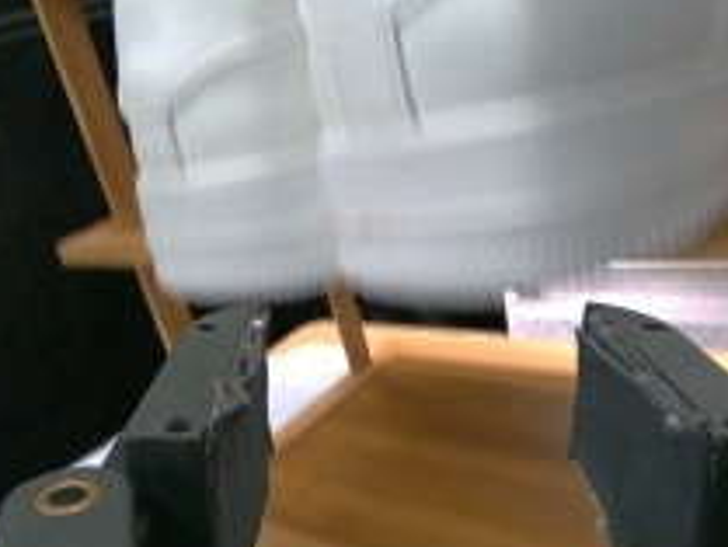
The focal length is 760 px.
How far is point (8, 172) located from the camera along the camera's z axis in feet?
4.176

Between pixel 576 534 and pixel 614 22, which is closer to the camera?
pixel 614 22

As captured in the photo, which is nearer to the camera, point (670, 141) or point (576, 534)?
point (670, 141)

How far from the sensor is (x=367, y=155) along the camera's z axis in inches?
7.33

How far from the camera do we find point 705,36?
0.170 m

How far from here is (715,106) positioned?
175 mm

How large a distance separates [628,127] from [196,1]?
0.115m

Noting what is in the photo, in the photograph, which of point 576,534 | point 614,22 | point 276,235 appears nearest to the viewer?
point 614,22

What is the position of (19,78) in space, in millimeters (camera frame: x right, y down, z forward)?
(-572, -322, 1268)

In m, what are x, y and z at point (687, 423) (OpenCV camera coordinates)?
(0.032, 0.015, 0.074)

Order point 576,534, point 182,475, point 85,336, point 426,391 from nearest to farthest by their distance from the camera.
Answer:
point 182,475 < point 576,534 < point 426,391 < point 85,336

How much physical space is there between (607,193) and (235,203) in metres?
0.097

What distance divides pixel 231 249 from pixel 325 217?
0.028 meters

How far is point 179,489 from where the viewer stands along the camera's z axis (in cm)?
7.1

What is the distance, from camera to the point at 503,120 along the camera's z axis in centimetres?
16.5

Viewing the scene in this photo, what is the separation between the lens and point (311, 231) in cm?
20.8

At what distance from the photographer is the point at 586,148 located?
0.538ft

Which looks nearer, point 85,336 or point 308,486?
point 308,486

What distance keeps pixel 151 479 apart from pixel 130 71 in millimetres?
168

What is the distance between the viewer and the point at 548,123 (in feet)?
0.535

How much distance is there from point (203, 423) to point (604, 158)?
0.121 metres

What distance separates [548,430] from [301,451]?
0.163m

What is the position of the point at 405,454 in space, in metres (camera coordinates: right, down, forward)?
(0.026, 0.112, 0.462)
